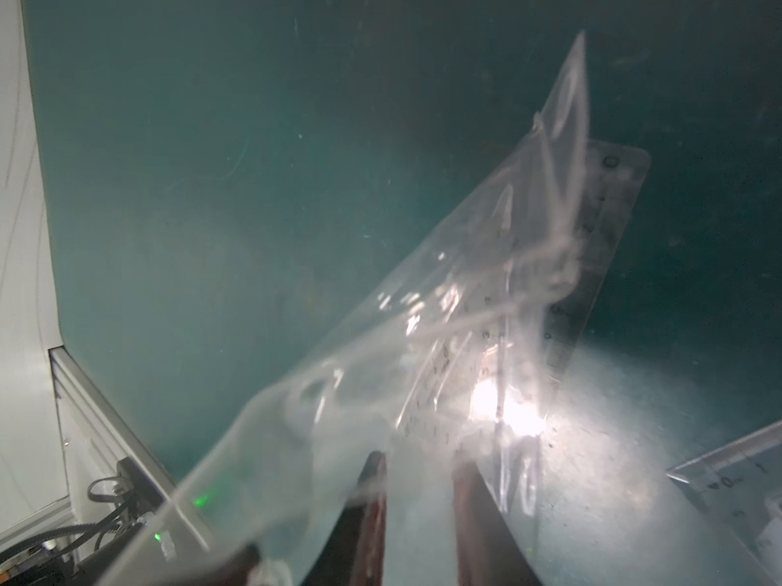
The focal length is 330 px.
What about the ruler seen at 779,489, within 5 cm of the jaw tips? No.
